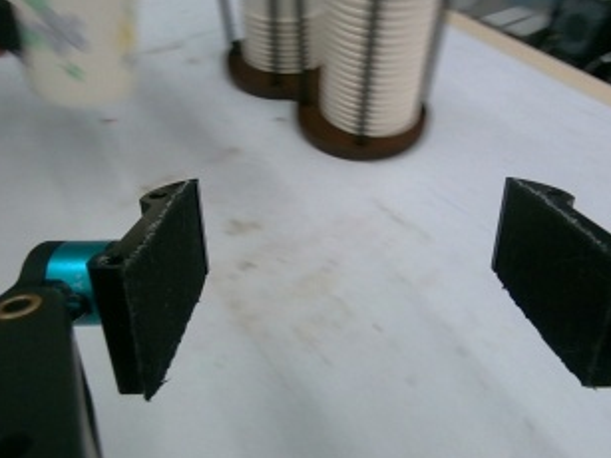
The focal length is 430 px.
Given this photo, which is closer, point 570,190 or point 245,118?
point 570,190

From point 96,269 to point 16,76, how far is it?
0.408 m

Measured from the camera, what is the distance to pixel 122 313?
0.074m

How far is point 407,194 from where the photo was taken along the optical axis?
292mm

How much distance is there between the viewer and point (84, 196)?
0.290m

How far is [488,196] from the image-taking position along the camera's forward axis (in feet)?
0.955

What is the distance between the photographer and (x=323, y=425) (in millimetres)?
195

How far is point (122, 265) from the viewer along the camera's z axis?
73 mm

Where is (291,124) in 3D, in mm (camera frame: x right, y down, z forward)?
(-11, -83, 342)

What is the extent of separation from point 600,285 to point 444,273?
0.177m

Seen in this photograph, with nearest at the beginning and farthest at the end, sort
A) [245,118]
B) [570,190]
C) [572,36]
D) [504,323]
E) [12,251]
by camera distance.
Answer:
[504,323] → [12,251] → [570,190] → [245,118] → [572,36]

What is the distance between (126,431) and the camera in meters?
0.194

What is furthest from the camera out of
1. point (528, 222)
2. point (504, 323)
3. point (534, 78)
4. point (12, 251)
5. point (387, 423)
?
point (534, 78)

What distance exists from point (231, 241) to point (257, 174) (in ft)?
0.203

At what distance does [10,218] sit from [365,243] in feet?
0.740

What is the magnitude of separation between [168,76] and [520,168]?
303mm

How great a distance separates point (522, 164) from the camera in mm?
312

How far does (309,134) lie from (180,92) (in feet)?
0.425

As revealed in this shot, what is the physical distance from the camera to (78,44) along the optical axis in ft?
0.693

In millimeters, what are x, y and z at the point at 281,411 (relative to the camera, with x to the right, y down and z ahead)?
(-11, 84, 199)

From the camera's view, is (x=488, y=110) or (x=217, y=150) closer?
(x=217, y=150)

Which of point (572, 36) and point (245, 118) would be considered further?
point (572, 36)

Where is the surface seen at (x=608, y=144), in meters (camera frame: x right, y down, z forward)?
(0.235, -0.066, 0.328)
